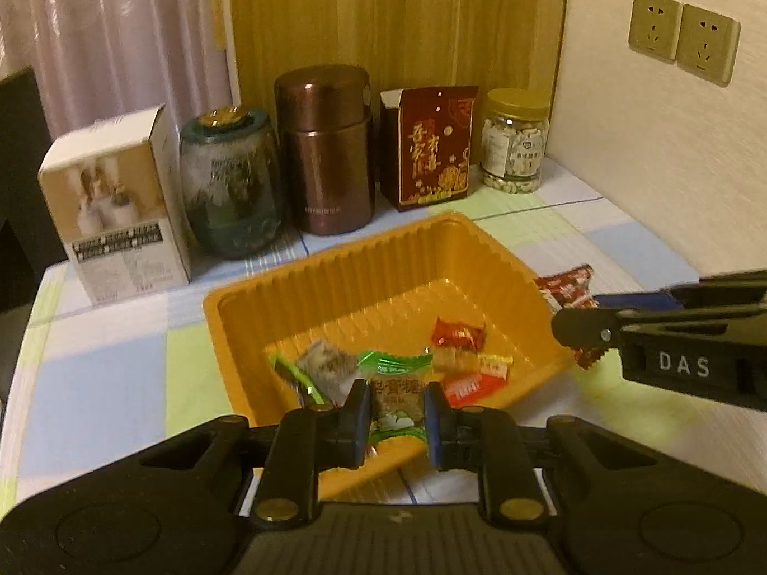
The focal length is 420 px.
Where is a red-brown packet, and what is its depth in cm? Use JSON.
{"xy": [459, 334], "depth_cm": 37.7}
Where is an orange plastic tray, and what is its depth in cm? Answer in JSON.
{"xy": [381, 291], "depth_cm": 42.6}
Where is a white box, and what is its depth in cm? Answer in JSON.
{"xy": [110, 185], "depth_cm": 33.5}
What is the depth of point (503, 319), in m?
0.396
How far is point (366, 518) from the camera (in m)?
0.058
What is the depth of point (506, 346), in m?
0.387
